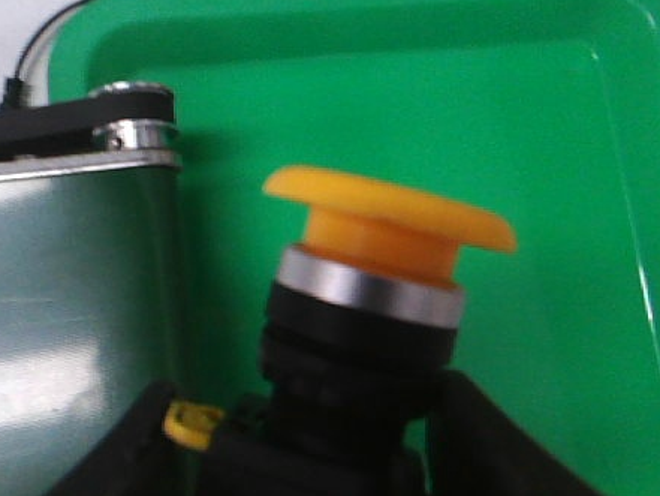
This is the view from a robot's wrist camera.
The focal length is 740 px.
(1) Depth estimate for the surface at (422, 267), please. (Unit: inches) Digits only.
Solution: 4.2
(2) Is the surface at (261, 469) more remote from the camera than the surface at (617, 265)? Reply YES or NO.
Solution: NO
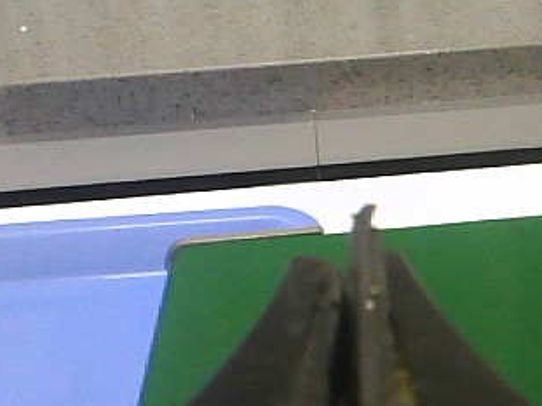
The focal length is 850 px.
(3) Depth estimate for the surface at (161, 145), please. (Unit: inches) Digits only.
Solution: 23.9
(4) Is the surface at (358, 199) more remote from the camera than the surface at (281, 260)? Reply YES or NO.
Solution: YES
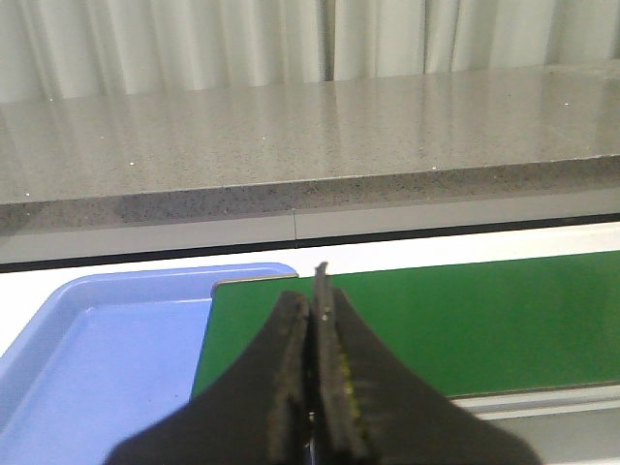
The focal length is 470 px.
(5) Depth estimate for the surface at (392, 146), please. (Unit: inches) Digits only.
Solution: 26.7
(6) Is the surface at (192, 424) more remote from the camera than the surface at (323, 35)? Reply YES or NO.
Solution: NO
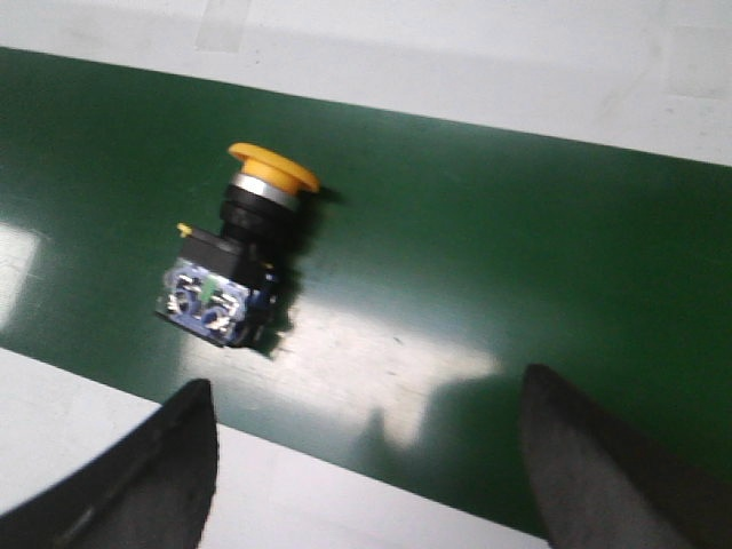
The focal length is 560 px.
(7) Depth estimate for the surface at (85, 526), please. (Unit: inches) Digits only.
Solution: 2.6
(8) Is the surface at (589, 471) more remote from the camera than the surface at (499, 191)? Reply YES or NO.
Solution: NO
